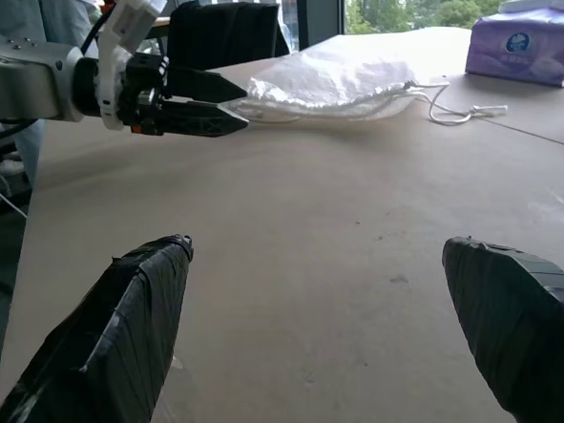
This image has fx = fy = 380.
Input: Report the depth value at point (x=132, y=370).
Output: 6.4 cm
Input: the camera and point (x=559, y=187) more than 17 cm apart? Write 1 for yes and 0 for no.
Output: 1
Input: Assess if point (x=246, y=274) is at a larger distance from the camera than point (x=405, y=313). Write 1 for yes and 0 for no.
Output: 1
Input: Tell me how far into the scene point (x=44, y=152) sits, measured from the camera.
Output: 36.6 cm
